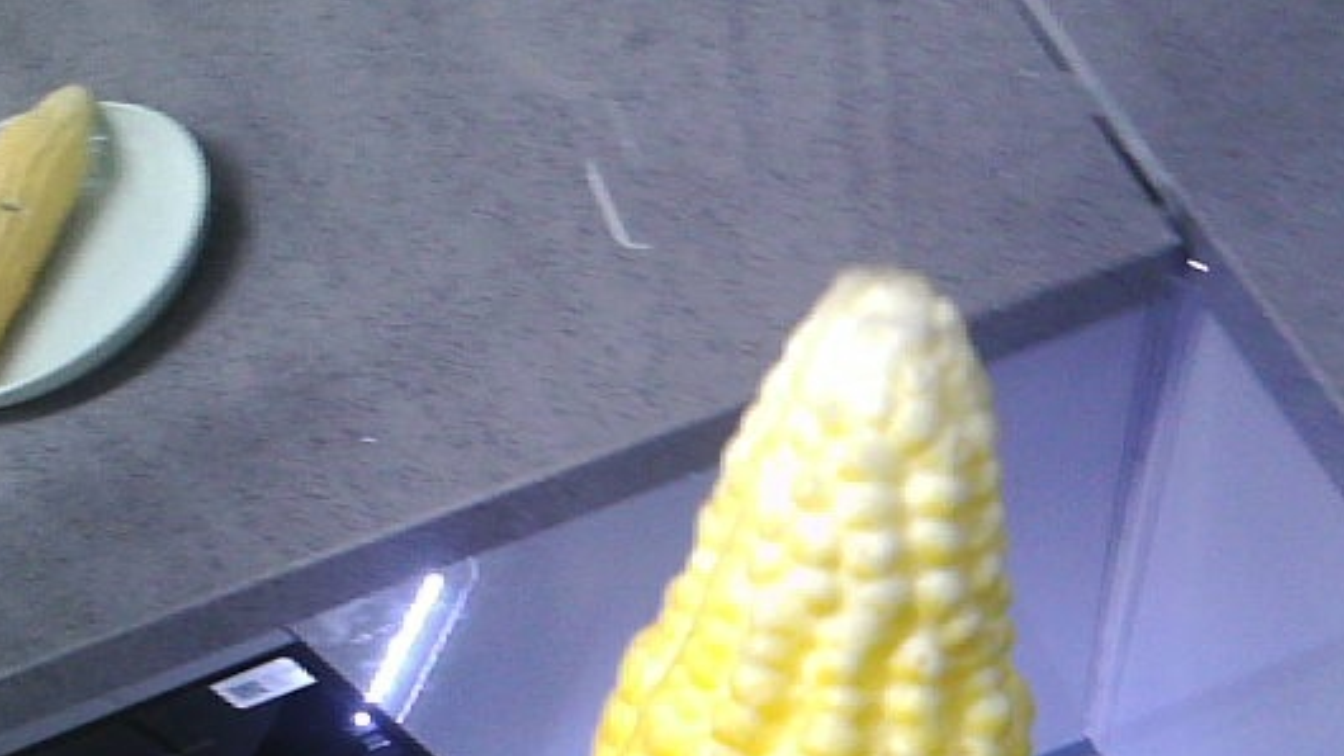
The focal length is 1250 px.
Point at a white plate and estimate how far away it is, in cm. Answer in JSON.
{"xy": [133, 229], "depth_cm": 57.8}
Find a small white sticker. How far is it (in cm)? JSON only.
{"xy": [280, 678], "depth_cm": 53.1}
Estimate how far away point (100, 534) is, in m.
0.555
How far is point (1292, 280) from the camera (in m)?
0.537
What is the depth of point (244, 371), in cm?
59.2
